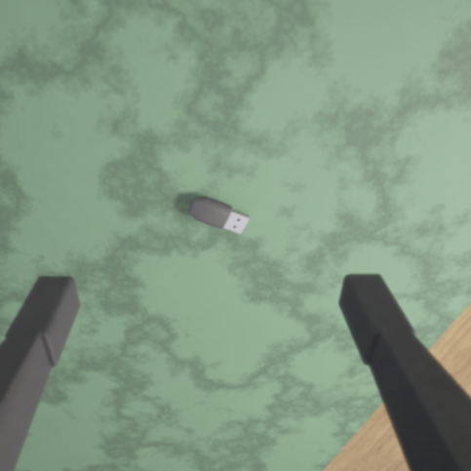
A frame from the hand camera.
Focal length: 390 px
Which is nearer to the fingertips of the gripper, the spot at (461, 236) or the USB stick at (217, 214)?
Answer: USB stick at (217, 214)
